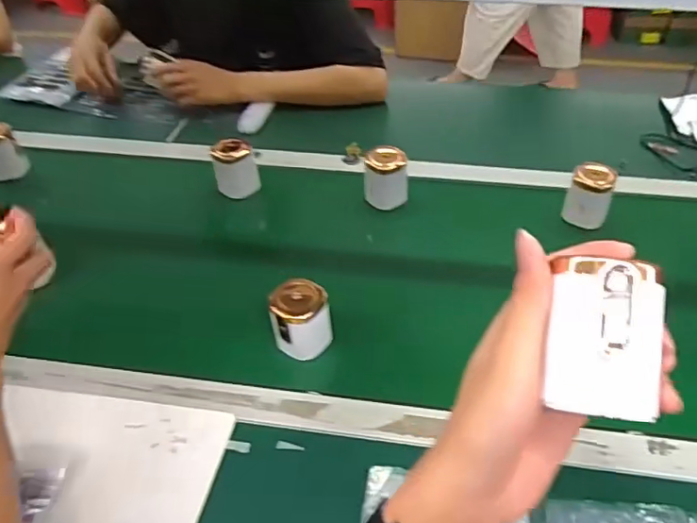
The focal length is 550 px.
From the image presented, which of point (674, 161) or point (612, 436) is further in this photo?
point (674, 161)

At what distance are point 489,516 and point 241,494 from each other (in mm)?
318

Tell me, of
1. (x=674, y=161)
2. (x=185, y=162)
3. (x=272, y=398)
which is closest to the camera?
(x=272, y=398)

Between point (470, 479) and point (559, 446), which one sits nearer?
point (470, 479)

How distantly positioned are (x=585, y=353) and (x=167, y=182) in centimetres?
95.9

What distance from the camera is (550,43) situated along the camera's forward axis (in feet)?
7.82

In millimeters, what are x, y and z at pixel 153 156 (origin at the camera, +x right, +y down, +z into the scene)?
(-359, -195, 1053)

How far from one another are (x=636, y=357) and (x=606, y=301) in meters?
0.03

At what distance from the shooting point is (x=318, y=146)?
0.99 metres

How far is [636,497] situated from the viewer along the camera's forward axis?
1.562ft

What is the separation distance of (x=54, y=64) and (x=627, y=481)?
1179 millimetres

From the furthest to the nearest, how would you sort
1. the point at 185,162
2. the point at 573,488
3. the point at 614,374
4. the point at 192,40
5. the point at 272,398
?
the point at 192,40, the point at 185,162, the point at 272,398, the point at 573,488, the point at 614,374

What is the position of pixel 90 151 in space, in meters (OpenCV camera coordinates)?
(-0.445, -0.190, 0.993)

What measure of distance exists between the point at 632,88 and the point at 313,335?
2.22 m

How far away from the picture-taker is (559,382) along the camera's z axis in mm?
255

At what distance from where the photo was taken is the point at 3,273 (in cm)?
51.2

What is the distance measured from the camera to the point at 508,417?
10.14 inches

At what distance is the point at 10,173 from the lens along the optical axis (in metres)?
0.91

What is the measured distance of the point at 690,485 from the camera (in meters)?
0.47

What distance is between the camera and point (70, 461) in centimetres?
52.2

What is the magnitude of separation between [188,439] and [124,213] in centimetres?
60.5

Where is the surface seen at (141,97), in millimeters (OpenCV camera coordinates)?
(-402, -320, 1115)
